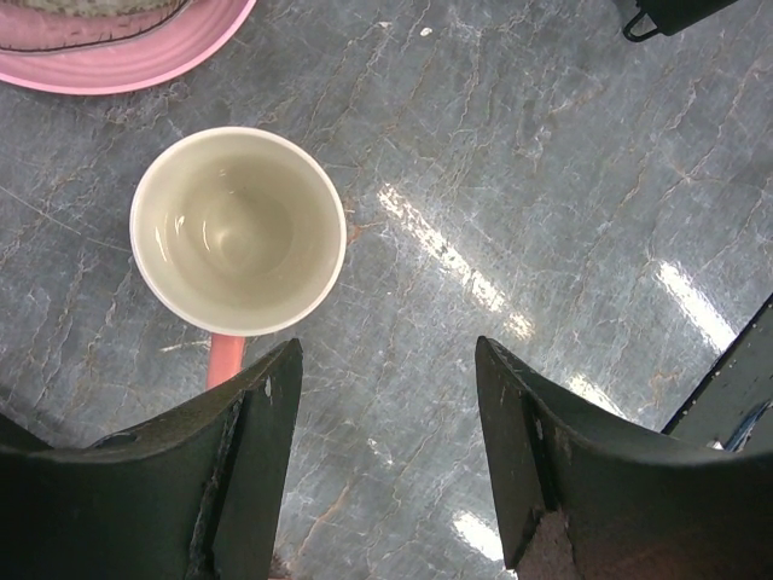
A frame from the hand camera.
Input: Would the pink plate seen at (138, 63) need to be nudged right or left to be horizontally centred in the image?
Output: right
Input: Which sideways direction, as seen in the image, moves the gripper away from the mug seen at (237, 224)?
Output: right
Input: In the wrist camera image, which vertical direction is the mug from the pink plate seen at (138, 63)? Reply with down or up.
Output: down
